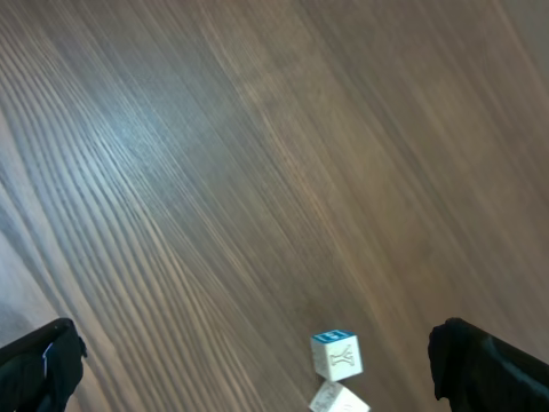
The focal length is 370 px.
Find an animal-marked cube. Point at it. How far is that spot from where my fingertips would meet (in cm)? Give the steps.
Where the fingertips would meet: pixel (257, 338), depth: about 9.5 cm
Animal-marked cube: pixel (335, 349), depth: about 29.6 cm
Forward = object depth - fingertip depth = 29.6 - 9.5 = 20.1 cm
Right of the fingertips: about 6.0 cm
Down from the fingertips: about 8.0 cm
Distance = sqrt(forward^2 + right^2 + down^2) = sqrt(20.1^2 + 6.0^2 + 8.0^2) = 22.5 cm
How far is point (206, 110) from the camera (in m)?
0.320
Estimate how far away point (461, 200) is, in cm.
39.8
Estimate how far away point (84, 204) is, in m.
0.280
